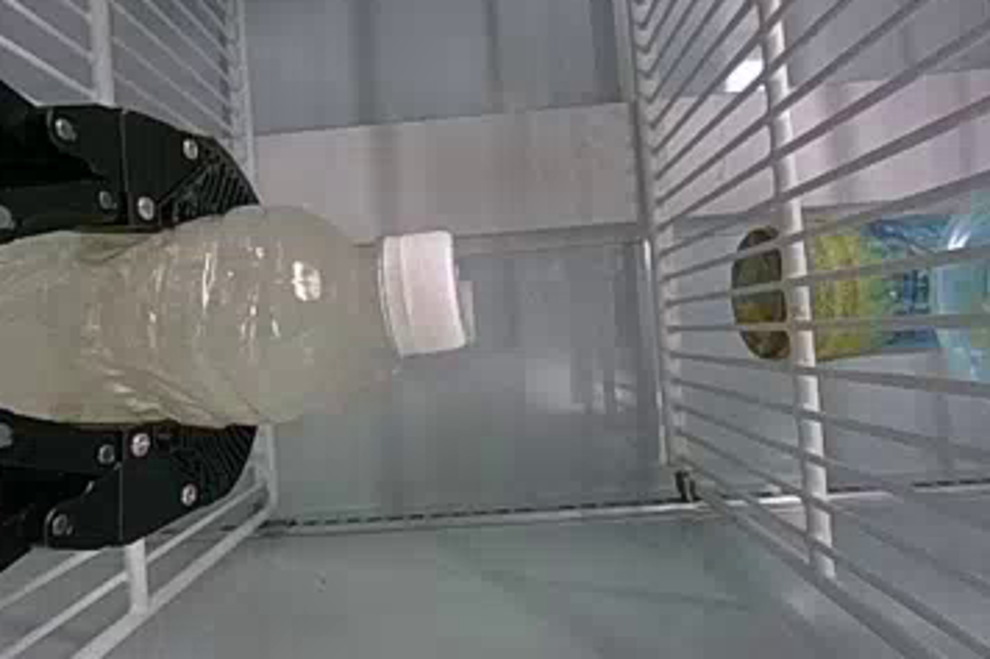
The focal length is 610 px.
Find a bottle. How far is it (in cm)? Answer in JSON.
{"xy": [215, 323], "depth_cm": 13.3}
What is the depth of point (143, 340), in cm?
13.5
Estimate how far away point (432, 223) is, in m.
0.422
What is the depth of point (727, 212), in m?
0.411
